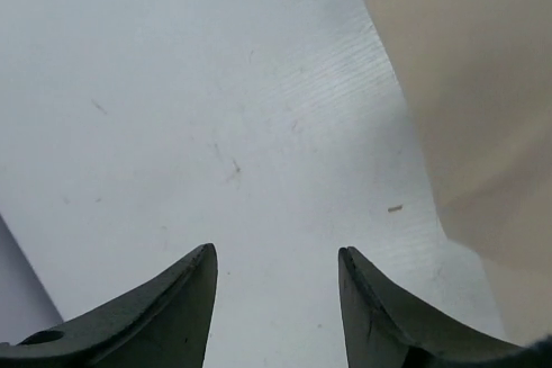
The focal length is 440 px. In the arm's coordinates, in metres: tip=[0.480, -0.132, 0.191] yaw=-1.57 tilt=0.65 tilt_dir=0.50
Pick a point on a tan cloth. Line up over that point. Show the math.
Tan cloth: pixel (516, 32)
Going straight down, the gripper lands at: (376, 152)
Gap right in the image ≈ 0.072 m
Gap up in the image ≈ 0.075 m
Image right, in the arm's axes = (cos(yaw), sin(yaw)) = (cos(-1.57), sin(-1.57)) = (0.001, -1.000)
Image up, in the arm's axes = (-sin(yaw), cos(yaw)) = (1.000, 0.001)
Move = gap right * image right + gap up * image up = 0.072 * (0.001, -1.000) + 0.075 * (1.000, 0.001) = (0.075, -0.072) m
New position = tip + move = (0.480, -0.132) + (0.075, -0.072) = (0.555, -0.204) m
Distance to move = sqrt(0.075^2 + (-0.072)^2) = 0.104 m
Already lined up (within 0.02 m)? 0.104 >= 0.02, so no
